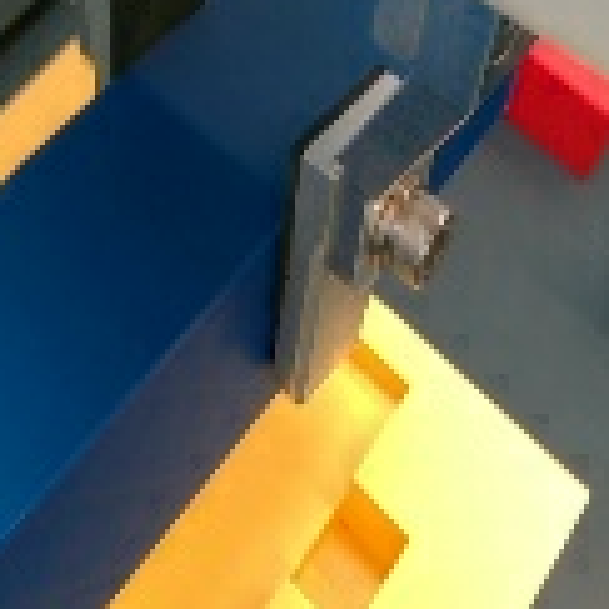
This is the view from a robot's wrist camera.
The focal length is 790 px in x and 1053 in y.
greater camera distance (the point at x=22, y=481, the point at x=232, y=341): The point at x=232, y=341
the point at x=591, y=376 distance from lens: 0.34 m
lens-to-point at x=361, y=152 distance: 0.11 m
